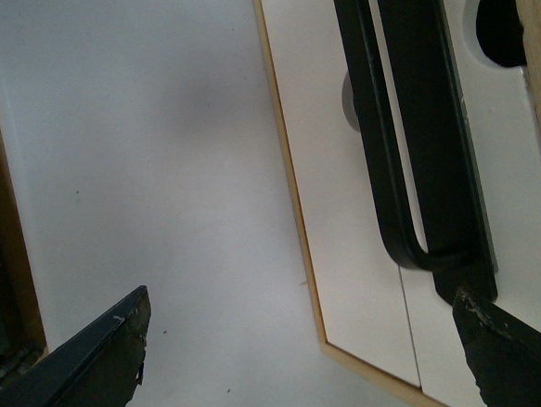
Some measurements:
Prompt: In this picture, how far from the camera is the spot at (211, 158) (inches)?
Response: 11.1 inches

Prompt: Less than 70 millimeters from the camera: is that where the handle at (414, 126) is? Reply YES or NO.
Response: NO

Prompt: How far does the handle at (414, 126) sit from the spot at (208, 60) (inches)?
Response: 7.5 inches

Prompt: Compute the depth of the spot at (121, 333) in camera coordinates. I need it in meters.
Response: 0.083 meters

